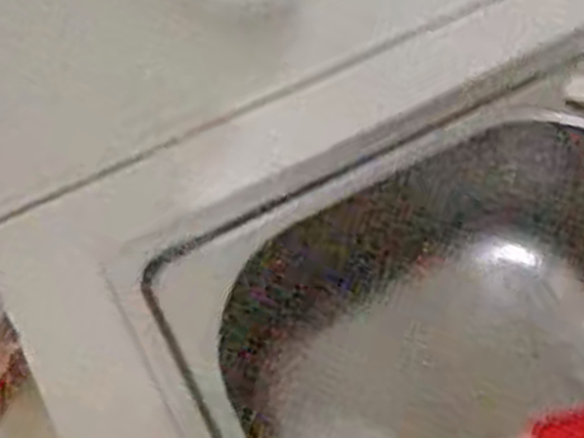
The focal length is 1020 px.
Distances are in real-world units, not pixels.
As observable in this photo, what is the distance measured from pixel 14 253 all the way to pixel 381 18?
0.970 feet

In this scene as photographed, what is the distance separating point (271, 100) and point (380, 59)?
3.24 inches

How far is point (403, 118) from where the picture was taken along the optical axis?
2.266 ft

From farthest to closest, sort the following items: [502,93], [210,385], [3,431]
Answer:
[3,431], [502,93], [210,385]

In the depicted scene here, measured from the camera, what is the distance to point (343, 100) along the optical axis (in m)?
0.691

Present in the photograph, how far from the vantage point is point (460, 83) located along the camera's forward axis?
699 mm

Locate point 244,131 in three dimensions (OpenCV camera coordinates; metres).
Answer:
(-0.032, -0.059, 0.689)

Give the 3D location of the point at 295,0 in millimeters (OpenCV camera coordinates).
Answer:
(2, -155, 719)

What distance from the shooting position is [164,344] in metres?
0.638

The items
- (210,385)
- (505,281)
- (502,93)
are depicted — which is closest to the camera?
(210,385)

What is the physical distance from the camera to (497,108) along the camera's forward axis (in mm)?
696

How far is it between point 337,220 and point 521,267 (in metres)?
0.209

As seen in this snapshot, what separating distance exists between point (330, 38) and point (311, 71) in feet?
0.094

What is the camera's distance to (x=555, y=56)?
2.306ft

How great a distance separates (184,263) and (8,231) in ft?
0.370

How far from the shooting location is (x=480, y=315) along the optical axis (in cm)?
82.6

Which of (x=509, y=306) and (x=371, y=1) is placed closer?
(x=371, y=1)

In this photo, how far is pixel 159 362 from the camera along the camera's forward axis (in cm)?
63.3

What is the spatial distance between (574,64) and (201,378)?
1.090 feet

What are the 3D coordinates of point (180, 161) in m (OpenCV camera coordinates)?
(-0.073, -0.038, 0.678)

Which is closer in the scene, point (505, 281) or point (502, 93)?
point (502, 93)

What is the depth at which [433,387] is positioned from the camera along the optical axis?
84.2 centimetres

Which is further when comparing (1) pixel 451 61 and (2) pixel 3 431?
(2) pixel 3 431
